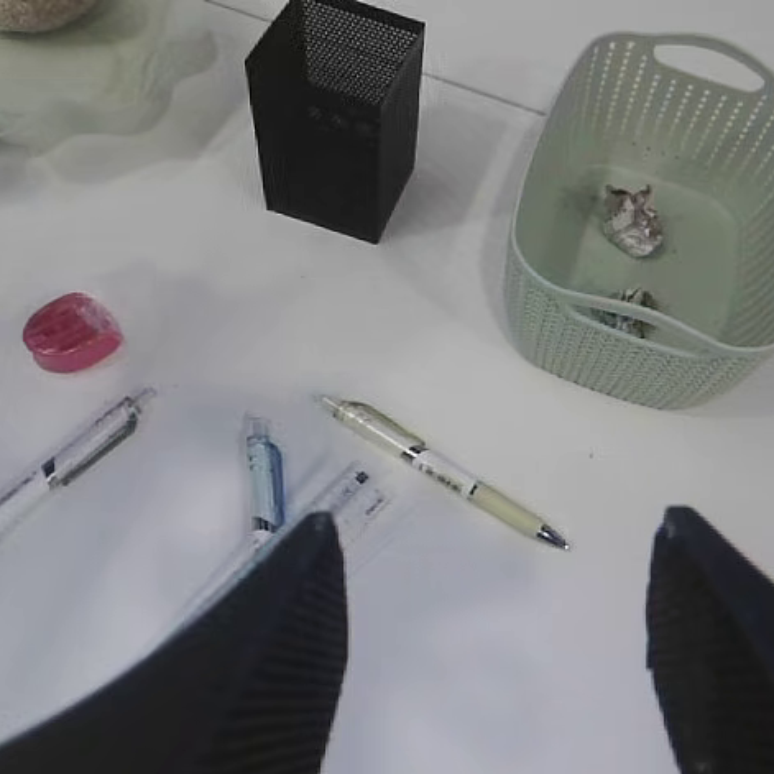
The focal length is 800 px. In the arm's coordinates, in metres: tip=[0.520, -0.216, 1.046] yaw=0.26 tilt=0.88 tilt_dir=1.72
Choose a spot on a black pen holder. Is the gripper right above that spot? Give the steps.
Black pen holder: at (337, 66)
Going straight down, the gripper lands at: (406, 681)
Offset right in the image ≈ -0.053 m
Offset up in the image ≈ 0.332 m
Image right, in the arm's axes = (cos(yaw), sin(yaw)) = (cos(0.26), sin(0.26)) = (0.966, 0.257)
Image up, in the arm's axes = (-sin(yaw), cos(yaw)) = (-0.257, 0.966)
Move = offset right · image right + offset up · image up = -0.053 · (0.966, 0.257) + 0.332 · (-0.257, 0.966) = (-0.137, 0.307) m
Target = tip + move = (0.520, -0.216) + (-0.137, 0.307) = (0.383, 0.091) m
Length of the move = √((-0.137)² + 0.307²) = 0.336 m
Lined up (within 0.02 m)? 0.336 ≥ 0.02, so no
